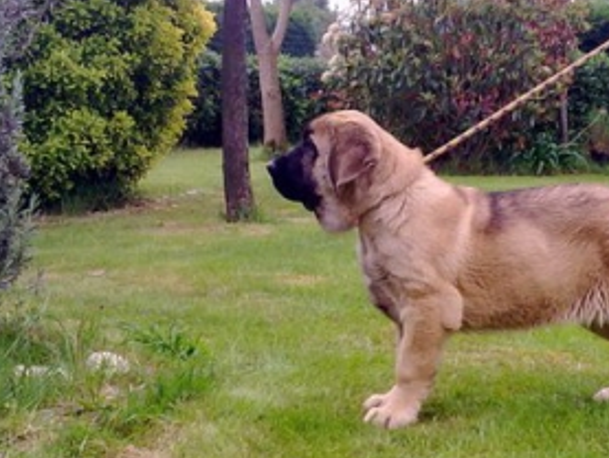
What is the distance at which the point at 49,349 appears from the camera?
16.8 ft

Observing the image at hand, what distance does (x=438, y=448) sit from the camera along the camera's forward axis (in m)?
3.91

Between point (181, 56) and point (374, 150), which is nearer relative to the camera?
point (374, 150)

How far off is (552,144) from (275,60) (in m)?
6.70

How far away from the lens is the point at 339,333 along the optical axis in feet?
19.7

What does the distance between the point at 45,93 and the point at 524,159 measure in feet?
27.0

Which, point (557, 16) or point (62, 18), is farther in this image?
point (557, 16)

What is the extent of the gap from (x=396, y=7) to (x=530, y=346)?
11702 mm

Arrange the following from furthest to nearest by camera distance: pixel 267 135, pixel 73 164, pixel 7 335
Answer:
pixel 267 135, pixel 73 164, pixel 7 335

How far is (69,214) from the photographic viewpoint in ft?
39.9

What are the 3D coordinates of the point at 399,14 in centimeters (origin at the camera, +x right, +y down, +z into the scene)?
(155, -345, 1644)

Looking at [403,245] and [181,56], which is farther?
[181,56]

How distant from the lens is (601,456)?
3.66m

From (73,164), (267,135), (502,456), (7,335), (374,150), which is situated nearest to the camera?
(502,456)

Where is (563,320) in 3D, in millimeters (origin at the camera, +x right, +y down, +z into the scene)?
(1193, 416, 4471)

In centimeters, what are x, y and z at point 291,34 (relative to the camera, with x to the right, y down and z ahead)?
(-40, -691, 3678)

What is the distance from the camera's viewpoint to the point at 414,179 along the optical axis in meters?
4.51

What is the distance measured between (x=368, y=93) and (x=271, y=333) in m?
11.1

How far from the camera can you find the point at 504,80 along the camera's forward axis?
16178 millimetres

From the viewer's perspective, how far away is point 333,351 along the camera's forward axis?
218 inches

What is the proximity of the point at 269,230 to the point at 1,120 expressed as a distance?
528 centimetres

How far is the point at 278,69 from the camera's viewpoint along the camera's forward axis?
2207 cm

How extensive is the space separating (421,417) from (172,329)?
1.73 m
